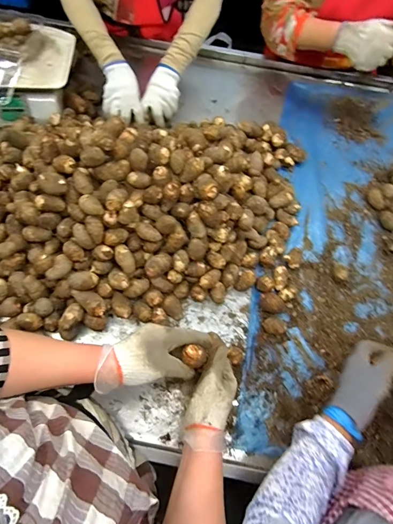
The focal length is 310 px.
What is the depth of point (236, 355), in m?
0.600
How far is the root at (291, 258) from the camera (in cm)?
70.2
